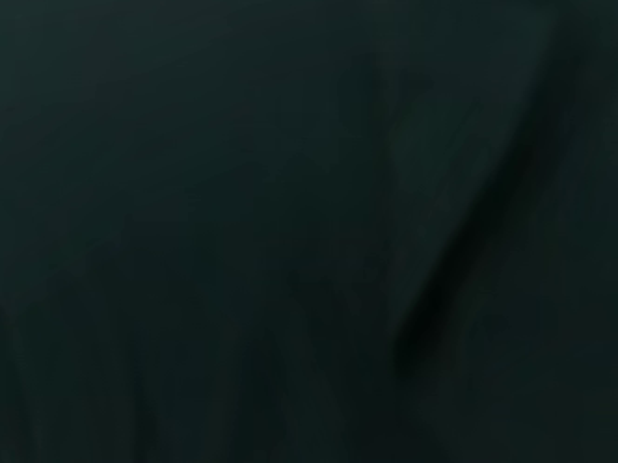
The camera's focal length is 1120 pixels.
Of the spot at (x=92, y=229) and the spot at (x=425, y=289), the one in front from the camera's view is the spot at (x=425, y=289).
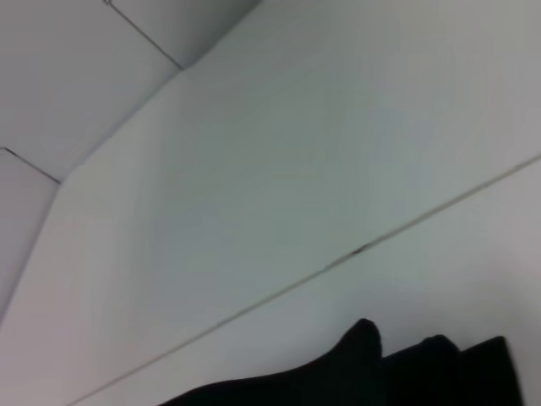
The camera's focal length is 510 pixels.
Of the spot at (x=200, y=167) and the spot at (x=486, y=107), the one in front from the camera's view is the spot at (x=486, y=107).
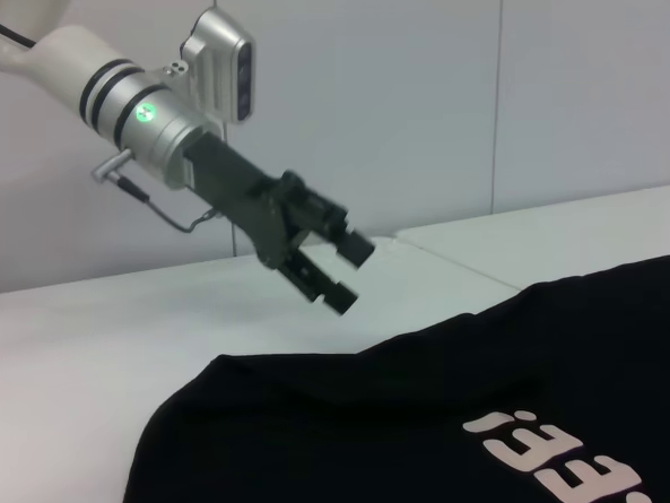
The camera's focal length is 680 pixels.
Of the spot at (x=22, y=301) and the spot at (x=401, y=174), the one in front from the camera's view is the spot at (x=22, y=301).
